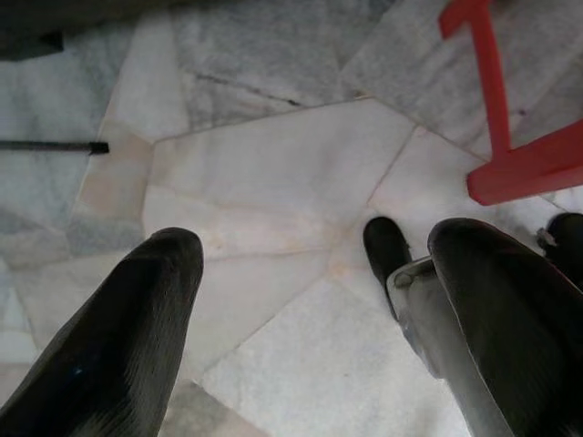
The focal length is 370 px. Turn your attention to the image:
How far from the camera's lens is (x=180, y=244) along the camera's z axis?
89mm

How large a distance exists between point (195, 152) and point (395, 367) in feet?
1.723

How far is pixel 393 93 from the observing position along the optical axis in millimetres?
620

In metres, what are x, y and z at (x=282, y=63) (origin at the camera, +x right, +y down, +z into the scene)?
(-0.019, -0.276, 0.643)

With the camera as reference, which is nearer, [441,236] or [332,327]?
[441,236]

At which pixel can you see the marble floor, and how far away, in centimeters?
(273,163), 65.6 centimeters

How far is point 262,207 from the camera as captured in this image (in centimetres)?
66.4

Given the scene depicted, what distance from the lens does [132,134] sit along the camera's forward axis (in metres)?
0.694

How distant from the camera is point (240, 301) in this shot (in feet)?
2.232

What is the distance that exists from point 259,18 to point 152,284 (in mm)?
683

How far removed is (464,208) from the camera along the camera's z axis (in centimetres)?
61.4

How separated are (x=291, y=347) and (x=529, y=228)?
454 millimetres

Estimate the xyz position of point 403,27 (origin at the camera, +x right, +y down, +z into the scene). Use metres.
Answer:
(0.183, -0.324, 0.611)

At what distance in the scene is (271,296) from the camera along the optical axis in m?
0.670

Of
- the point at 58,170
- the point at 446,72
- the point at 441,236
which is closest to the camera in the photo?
the point at 441,236

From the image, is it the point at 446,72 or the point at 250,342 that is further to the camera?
the point at 250,342

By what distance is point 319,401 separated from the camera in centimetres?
66.8

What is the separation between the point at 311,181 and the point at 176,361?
1.894 feet

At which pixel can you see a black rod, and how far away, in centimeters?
(46,147), 62.9 centimeters
